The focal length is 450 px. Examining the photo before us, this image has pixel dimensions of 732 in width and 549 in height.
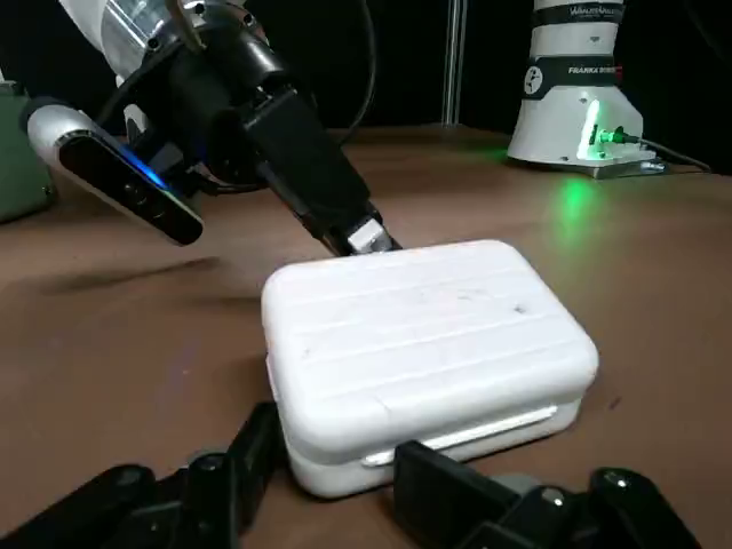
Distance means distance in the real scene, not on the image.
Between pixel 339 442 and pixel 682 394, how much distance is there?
0.15 metres

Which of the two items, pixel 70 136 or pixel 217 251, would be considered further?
pixel 217 251

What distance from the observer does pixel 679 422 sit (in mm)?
170

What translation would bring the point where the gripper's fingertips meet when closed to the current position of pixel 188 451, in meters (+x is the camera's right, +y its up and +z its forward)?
(-0.056, -0.010, 0.002)

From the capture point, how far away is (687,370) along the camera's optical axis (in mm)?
201

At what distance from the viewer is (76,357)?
8.32 inches

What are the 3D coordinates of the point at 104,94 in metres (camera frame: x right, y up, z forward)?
(-0.619, 0.438, 1.033)

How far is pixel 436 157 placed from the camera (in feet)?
2.47

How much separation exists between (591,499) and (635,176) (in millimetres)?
643

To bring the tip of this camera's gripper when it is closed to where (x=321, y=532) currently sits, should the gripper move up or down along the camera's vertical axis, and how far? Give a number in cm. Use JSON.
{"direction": "down", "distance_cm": 2.3}

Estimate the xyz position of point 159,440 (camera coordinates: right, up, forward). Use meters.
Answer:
(-0.077, -0.059, 0.163)

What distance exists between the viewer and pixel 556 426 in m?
0.16

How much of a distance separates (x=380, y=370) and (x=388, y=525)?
0.153 feet

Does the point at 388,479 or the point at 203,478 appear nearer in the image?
the point at 203,478

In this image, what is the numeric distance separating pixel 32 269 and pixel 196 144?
0.20m

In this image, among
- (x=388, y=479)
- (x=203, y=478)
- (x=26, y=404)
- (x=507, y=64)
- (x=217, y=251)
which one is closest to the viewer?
(x=203, y=478)

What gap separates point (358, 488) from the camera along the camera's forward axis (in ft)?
0.44

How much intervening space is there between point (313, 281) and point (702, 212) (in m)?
0.46

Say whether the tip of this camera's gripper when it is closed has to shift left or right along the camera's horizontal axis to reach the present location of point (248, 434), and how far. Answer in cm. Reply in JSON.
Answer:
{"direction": "left", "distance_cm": 2.6}

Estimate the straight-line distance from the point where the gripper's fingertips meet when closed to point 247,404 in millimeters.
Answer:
48

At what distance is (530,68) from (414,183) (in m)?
0.26

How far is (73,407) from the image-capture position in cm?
17.9

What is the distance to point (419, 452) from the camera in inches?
4.70

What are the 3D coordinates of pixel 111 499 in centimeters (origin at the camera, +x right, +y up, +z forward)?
(-5.5, -4.7, 9.4)

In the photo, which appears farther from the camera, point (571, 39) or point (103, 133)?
point (571, 39)

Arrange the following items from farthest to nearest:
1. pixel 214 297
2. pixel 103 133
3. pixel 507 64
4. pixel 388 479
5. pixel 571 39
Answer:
pixel 507 64, pixel 571 39, pixel 214 297, pixel 103 133, pixel 388 479

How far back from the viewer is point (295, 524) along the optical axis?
0.13 meters
